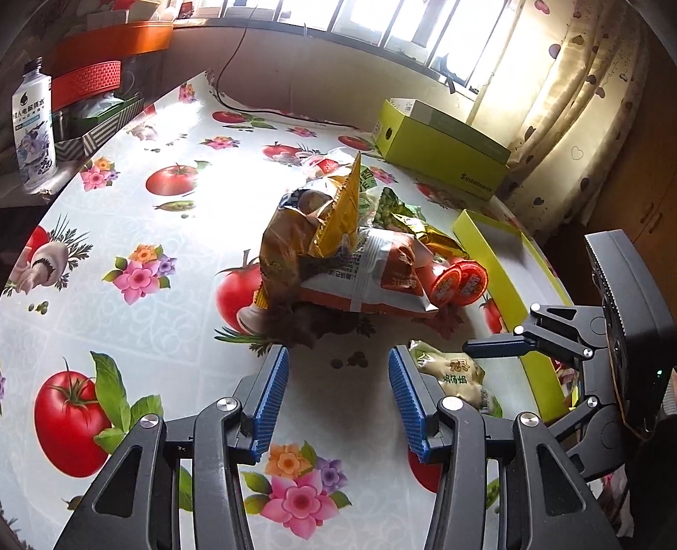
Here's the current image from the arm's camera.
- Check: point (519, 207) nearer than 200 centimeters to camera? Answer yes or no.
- Yes
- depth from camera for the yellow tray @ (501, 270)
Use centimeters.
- 26.3 centimeters
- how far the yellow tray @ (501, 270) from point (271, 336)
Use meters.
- 0.249 meters
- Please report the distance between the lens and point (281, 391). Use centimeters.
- 10.0 centimeters
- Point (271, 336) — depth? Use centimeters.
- 16.7 centimeters
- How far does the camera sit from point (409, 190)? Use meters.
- 0.398 meters
